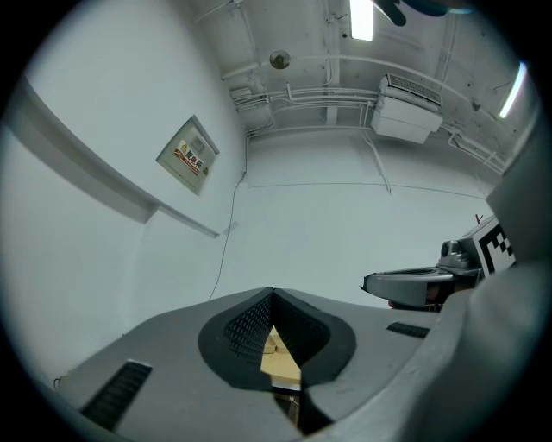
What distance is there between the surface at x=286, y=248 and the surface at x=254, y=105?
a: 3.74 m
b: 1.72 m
b
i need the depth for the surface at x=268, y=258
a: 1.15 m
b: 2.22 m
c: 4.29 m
a
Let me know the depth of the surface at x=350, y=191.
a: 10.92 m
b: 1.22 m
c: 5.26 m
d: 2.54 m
b
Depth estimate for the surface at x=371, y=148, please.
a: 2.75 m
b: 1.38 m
b
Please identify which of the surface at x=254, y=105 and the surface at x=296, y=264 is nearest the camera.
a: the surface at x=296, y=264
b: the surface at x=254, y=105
a
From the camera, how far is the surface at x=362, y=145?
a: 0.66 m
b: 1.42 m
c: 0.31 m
b
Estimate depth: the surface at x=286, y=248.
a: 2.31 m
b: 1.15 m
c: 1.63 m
b
